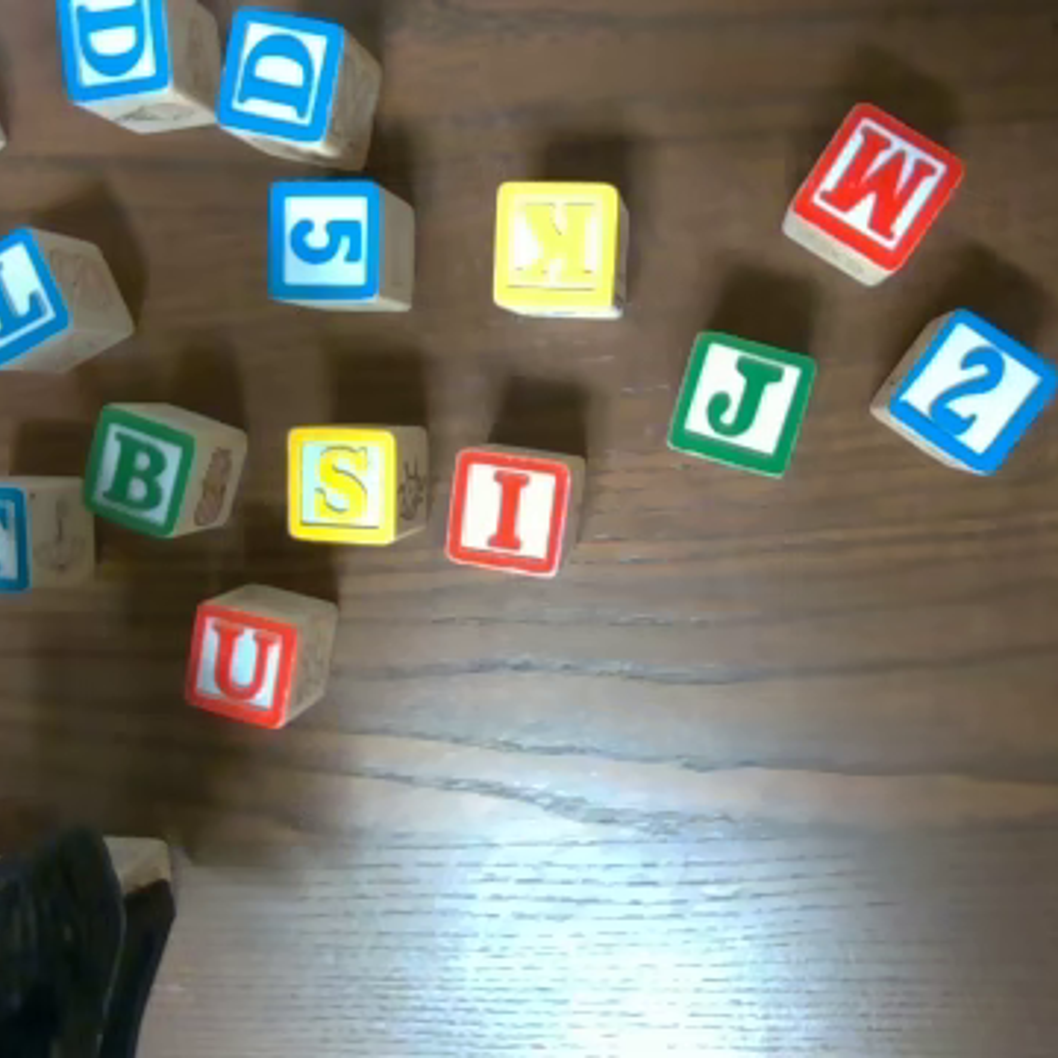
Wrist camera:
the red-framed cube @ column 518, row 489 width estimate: 3.3 centimeters
